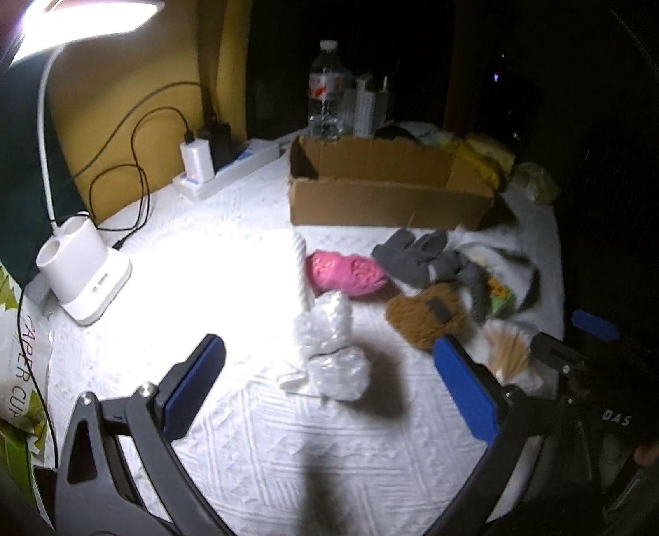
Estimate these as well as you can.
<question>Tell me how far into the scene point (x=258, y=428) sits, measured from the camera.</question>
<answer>about 0.15 metres</answer>
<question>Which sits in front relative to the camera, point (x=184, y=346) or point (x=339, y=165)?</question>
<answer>point (x=184, y=346)</answer>
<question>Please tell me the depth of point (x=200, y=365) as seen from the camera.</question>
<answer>about 0.08 metres</answer>
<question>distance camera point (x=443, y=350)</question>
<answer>about 0.10 metres</answer>
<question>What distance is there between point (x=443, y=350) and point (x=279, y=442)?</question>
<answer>about 0.13 metres</answer>
